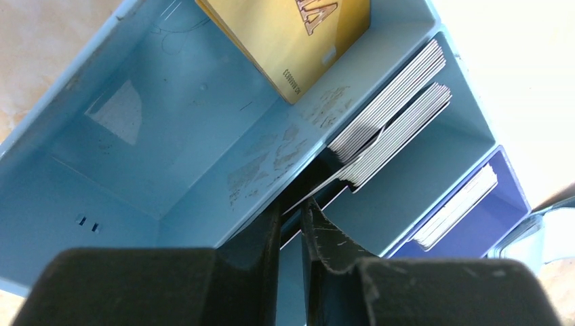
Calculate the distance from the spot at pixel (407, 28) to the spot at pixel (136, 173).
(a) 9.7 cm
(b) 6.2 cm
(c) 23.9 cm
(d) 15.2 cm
(d) 15.2 cm
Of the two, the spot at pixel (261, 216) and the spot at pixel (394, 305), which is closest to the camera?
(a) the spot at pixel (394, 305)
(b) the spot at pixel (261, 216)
(a) the spot at pixel (394, 305)
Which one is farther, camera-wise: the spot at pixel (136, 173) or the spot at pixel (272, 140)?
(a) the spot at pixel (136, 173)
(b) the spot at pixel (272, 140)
(a) the spot at pixel (136, 173)
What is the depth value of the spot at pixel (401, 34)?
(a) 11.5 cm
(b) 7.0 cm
(a) 11.5 cm
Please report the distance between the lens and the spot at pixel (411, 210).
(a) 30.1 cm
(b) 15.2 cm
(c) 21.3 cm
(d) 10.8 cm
(b) 15.2 cm
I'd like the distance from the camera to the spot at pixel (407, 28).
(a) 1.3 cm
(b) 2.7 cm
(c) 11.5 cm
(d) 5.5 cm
(c) 11.5 cm
